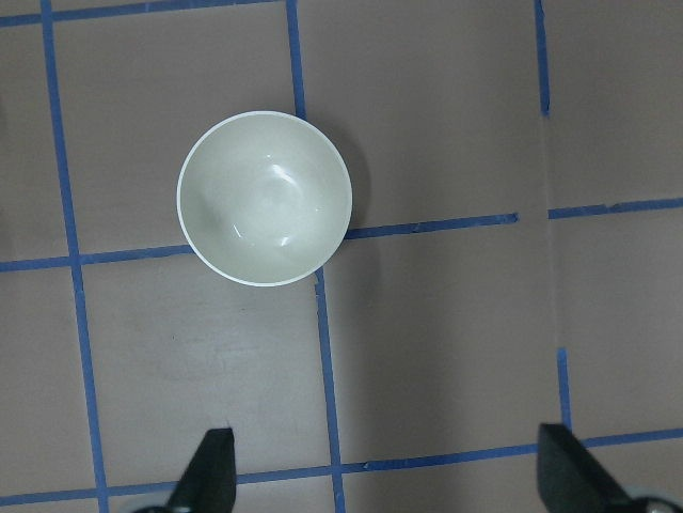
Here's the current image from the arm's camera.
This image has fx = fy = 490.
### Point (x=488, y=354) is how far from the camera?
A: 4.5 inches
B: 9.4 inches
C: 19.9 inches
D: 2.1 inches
C

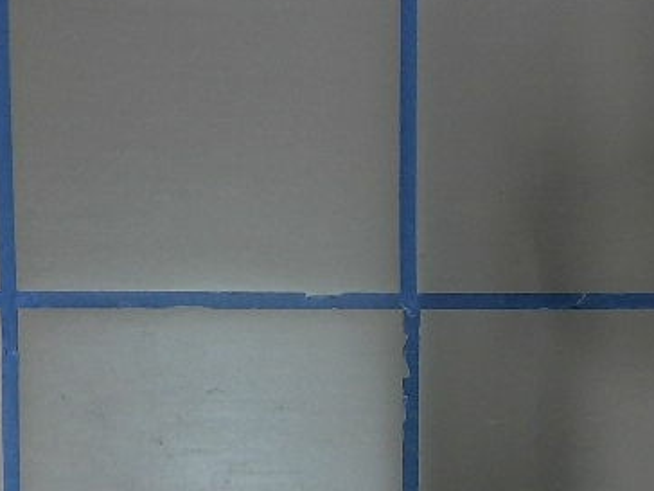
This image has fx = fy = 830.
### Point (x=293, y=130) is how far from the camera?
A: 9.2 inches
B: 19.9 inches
B

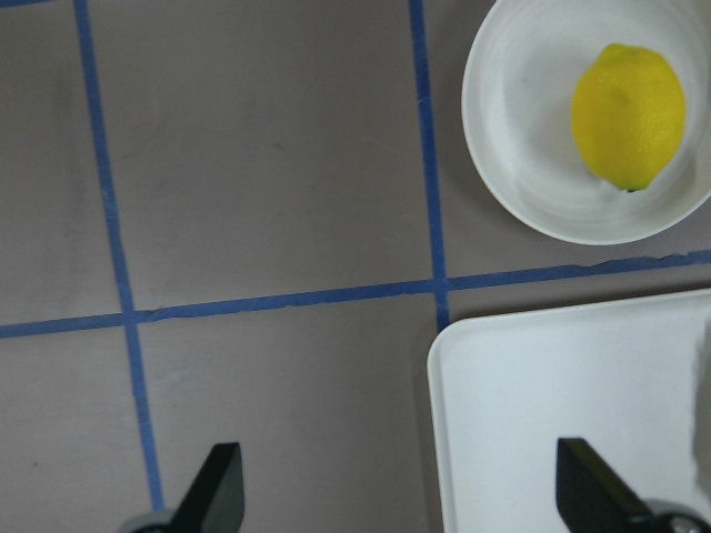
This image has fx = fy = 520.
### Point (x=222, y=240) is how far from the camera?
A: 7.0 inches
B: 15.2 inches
B

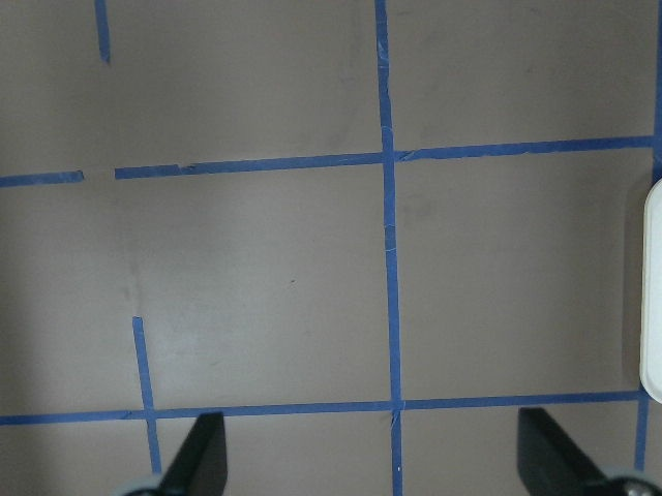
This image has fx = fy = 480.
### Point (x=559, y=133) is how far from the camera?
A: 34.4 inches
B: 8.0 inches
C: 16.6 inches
C

